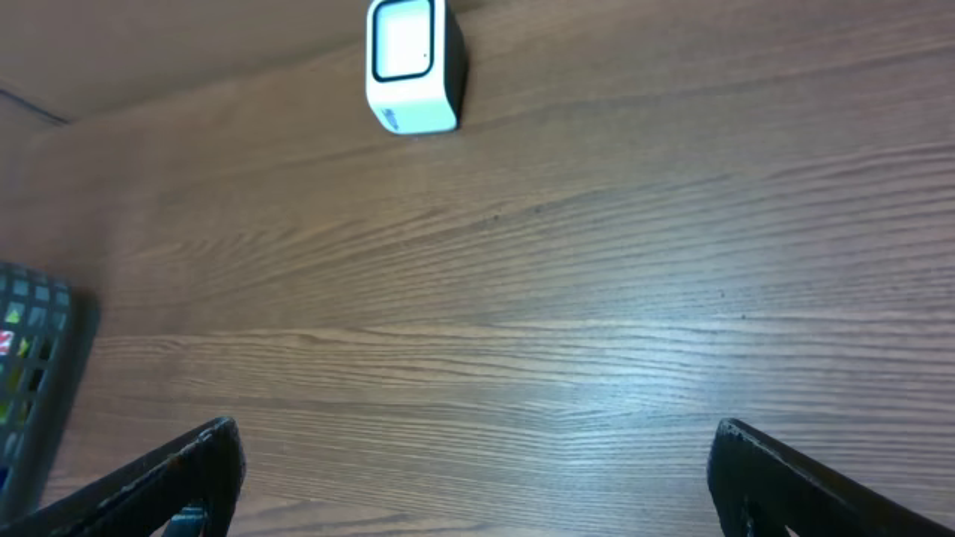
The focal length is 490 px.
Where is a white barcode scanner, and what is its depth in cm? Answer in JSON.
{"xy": [415, 75], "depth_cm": 47.7}
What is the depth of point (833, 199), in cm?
36.7
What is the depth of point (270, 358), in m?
0.517
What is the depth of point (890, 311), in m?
0.332
